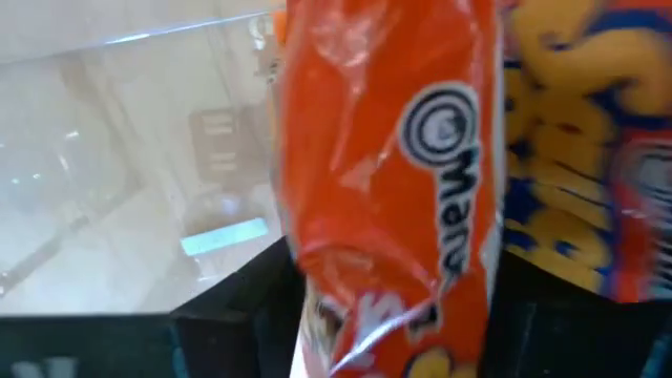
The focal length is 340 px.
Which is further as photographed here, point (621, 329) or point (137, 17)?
point (137, 17)

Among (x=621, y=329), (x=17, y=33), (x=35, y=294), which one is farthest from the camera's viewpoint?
(x=35, y=294)

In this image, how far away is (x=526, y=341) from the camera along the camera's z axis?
0.064 metres

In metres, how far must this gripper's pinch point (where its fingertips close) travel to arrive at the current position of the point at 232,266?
0.079

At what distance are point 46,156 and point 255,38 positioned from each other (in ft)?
0.318

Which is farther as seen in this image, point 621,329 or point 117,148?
point 117,148

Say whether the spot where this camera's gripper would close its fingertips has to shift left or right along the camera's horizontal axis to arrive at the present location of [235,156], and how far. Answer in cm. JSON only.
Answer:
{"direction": "left", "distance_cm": 5.2}

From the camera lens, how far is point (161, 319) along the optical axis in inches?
1.33

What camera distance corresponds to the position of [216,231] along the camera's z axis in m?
0.154

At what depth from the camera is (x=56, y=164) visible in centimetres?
13.7

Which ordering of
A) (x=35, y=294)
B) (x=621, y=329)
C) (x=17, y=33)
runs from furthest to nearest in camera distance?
(x=35, y=294)
(x=17, y=33)
(x=621, y=329)

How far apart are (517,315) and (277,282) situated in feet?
0.152

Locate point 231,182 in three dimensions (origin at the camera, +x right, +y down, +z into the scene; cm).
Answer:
(-4.4, -0.3, 14.8)

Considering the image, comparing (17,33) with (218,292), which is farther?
(17,33)

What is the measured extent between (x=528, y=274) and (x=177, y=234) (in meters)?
0.137

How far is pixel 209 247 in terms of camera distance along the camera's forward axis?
155mm

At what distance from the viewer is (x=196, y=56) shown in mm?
131

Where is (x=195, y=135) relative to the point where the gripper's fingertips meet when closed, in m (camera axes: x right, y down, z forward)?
(-0.067, -0.040, 0.031)

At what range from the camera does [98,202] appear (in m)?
0.144

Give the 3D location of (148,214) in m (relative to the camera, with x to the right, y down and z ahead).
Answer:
(-0.081, 0.011, 0.148)

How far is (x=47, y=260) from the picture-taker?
0.149 metres

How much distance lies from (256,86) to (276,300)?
96 mm

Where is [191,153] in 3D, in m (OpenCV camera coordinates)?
(-0.059, -0.015, 0.142)

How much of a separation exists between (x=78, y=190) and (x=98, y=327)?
13.7 centimetres

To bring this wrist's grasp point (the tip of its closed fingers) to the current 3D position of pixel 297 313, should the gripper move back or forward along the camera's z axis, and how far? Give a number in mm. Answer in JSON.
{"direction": "back", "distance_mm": 24}

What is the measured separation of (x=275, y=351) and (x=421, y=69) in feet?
0.193

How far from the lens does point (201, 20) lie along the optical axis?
12.7cm
